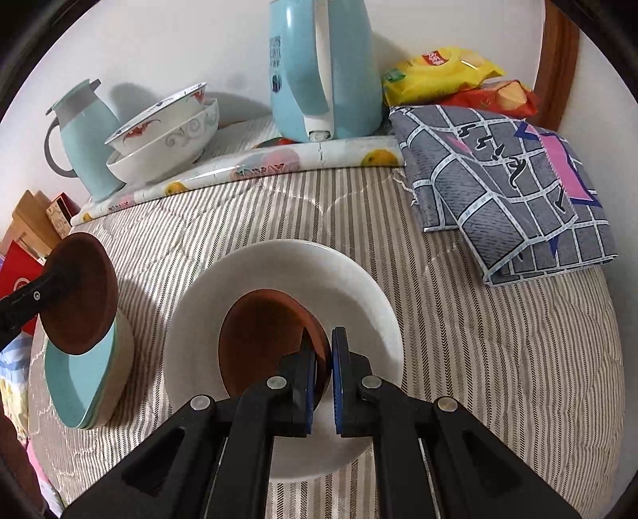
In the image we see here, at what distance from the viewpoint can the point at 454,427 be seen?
5.2 centimetres

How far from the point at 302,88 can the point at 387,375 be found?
221mm

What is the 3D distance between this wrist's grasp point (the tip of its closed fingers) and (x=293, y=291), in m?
0.04

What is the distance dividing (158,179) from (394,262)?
0.31 m

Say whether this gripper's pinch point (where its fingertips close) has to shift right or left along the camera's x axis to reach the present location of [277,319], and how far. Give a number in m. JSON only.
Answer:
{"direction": "left", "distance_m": 0.025}

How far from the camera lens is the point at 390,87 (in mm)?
241

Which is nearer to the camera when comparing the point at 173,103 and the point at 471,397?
the point at 471,397

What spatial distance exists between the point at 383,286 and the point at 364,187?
0.11 m

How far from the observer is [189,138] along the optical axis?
0.785 feet

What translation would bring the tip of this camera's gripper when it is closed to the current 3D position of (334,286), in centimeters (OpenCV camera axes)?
(0.5, -2.9, 0.2)

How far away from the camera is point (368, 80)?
213mm

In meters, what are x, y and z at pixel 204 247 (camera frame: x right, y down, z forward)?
(-0.116, -0.024, 0.218)

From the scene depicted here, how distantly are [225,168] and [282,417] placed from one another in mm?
261

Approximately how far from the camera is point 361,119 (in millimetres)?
243

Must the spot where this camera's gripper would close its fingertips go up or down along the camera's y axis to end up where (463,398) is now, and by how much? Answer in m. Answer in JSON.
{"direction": "down", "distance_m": 0.049}

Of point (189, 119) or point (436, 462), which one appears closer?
point (436, 462)

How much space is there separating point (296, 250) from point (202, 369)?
0.09 m

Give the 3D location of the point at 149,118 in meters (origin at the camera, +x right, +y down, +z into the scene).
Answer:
(-0.209, -0.183, 0.194)

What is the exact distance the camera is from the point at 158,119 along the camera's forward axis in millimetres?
205

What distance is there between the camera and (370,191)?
229mm

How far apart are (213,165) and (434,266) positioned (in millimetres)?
256

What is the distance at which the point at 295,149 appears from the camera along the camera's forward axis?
0.23 m

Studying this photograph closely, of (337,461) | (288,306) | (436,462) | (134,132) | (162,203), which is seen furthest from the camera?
(162,203)

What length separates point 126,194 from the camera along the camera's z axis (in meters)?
0.27

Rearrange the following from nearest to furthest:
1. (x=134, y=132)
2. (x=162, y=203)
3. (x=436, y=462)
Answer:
1. (x=436, y=462)
2. (x=134, y=132)
3. (x=162, y=203)

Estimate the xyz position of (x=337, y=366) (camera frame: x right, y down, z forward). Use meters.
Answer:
(0.005, 0.036, 0.089)
